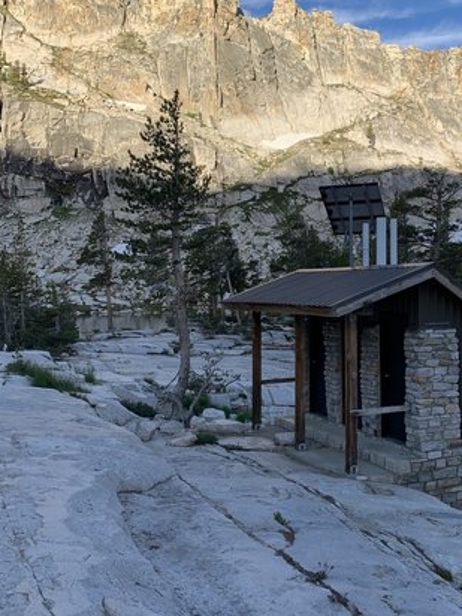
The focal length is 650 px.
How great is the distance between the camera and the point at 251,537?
8.72m

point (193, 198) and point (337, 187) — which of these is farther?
point (193, 198)

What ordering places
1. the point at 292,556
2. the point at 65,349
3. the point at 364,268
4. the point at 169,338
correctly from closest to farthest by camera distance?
the point at 292,556
the point at 364,268
the point at 65,349
the point at 169,338

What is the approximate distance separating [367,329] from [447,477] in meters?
3.51

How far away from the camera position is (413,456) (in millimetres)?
12471

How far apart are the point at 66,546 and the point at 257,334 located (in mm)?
10991

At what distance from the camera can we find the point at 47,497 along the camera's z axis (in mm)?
8749

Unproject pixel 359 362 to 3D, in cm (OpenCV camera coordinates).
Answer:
(291, 123, 1452)

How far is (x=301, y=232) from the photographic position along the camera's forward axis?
58733mm

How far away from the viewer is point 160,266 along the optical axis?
25456 mm

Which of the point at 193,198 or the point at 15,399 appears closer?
the point at 15,399

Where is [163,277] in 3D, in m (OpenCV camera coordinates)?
(-2.69, -1.25, 26.19)

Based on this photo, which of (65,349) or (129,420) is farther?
(65,349)

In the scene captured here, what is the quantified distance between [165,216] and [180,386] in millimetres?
6795

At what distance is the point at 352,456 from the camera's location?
41.6 ft

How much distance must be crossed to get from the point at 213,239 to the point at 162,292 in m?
23.9

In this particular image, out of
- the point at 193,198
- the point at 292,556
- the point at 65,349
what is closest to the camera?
the point at 292,556

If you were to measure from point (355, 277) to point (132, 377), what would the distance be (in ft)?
47.7

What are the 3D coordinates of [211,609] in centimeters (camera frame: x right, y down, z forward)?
(-18, 297, 654)

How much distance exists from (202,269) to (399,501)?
147 feet

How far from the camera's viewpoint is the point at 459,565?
866cm

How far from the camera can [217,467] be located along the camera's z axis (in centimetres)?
1280

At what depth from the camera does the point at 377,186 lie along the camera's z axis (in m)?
16.7
